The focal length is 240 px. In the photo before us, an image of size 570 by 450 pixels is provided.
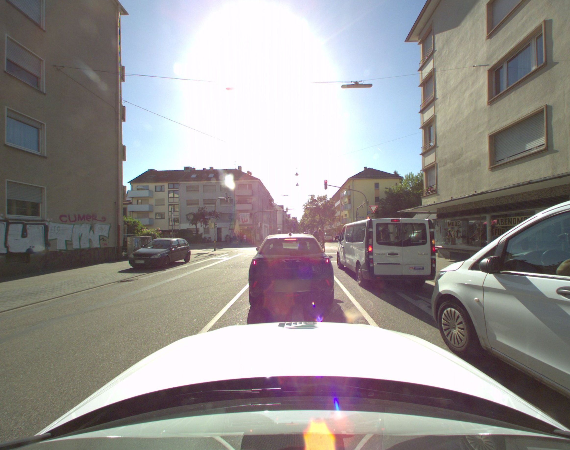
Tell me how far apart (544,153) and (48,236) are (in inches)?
765

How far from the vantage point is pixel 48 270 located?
10840 millimetres

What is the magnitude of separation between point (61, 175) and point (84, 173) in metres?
1.30

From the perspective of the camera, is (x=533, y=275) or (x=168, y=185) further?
(x=168, y=185)

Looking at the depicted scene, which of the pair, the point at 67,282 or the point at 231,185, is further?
the point at 231,185

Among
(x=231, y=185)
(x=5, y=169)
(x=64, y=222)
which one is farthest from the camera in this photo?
(x=231, y=185)

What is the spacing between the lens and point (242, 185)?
158 feet

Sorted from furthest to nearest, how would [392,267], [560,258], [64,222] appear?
1. [64,222]
2. [392,267]
3. [560,258]

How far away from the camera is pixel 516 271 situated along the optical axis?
2211 millimetres

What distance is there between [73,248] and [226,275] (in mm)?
8704

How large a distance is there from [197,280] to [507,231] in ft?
27.1

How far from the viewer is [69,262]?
11.8 m

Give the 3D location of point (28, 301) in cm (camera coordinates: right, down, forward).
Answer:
(-630, 188, 606)

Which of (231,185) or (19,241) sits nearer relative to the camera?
(19,241)

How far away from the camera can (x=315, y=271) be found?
15.1ft

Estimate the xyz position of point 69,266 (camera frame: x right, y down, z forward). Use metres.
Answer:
(-10.34, 1.98, 11.82)

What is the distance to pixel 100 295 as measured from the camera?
657 centimetres

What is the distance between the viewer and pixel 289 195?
4743cm

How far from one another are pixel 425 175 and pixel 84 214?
19698mm

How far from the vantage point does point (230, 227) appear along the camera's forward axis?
4773 centimetres

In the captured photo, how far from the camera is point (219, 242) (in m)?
43.2

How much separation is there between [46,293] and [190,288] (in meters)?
3.98

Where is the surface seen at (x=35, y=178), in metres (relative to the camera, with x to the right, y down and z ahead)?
(-10.44, -1.90, 10.46)
